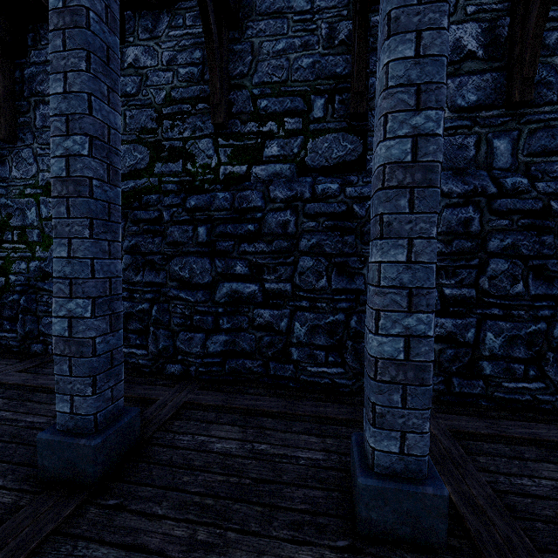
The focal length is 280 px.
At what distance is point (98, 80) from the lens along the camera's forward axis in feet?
6.98

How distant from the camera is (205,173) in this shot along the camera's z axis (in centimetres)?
461

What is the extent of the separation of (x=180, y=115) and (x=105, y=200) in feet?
10.5

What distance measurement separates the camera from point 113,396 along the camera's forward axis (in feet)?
7.80

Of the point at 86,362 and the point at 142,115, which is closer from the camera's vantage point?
the point at 86,362

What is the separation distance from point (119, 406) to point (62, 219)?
1.62m

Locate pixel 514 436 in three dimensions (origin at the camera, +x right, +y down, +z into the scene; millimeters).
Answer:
(2412, 1610, 2854)

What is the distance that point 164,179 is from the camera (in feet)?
15.6

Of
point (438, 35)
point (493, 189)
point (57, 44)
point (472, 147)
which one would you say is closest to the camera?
point (438, 35)

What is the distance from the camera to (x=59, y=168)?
2.12 meters

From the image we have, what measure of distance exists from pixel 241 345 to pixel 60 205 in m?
2.72

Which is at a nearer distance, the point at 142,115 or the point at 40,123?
the point at 142,115

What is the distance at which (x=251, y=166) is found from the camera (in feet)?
14.7

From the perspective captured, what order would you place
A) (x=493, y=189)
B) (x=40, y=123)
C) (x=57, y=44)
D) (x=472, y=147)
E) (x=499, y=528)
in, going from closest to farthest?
(x=499, y=528), (x=57, y=44), (x=493, y=189), (x=472, y=147), (x=40, y=123)

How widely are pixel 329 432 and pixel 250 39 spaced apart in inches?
222

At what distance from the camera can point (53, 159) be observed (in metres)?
2.12

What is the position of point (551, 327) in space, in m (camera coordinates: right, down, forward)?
(3.31, 0.59, 3.39)

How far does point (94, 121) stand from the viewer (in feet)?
6.94

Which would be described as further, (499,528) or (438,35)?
(499,528)

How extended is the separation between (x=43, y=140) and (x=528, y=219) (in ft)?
25.6

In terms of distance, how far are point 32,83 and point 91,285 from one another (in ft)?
18.2

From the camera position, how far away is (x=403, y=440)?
1779 mm

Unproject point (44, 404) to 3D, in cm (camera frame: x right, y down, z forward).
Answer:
(-286, 152, 340)
